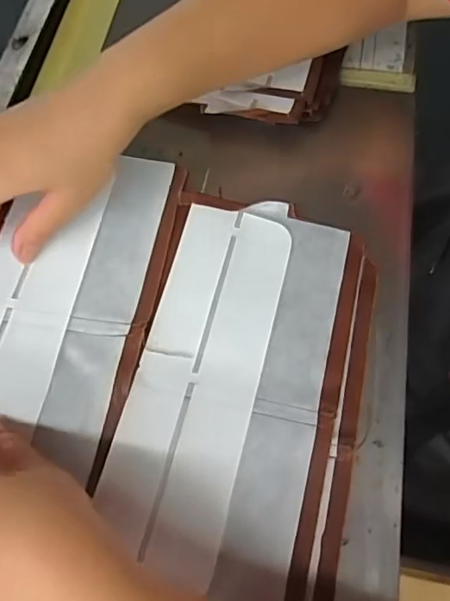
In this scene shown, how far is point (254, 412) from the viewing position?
11.88 inches

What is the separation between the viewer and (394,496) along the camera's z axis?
28.3 centimetres

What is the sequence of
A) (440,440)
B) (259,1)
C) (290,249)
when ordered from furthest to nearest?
1. (440,440)
2. (290,249)
3. (259,1)

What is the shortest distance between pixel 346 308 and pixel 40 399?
0.184m

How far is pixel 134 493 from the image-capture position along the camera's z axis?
29.3cm

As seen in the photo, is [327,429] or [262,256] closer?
[327,429]

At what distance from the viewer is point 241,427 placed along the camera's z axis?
300 mm

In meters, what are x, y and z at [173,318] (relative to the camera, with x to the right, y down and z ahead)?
(-0.028, 0.009, 0.324)

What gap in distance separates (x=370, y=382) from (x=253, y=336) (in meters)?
0.073

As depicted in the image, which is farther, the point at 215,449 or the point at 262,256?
the point at 262,256

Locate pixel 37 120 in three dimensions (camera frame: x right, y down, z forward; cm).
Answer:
(-9.9, -9.9, 29.5)

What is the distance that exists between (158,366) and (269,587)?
0.417 ft

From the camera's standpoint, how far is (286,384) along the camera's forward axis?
305 millimetres

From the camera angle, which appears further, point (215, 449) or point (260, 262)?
point (260, 262)

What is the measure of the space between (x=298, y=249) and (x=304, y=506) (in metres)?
0.148

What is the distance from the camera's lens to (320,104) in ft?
1.154

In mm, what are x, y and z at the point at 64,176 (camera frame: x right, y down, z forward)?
(-88, -72, 308)

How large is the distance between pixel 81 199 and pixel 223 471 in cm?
17.3

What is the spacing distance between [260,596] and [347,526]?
54 mm

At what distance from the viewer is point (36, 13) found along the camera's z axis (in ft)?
1.380

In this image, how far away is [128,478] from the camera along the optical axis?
0.973 feet

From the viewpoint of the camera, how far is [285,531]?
0.282 metres

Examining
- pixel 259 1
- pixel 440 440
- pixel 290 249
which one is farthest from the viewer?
pixel 440 440
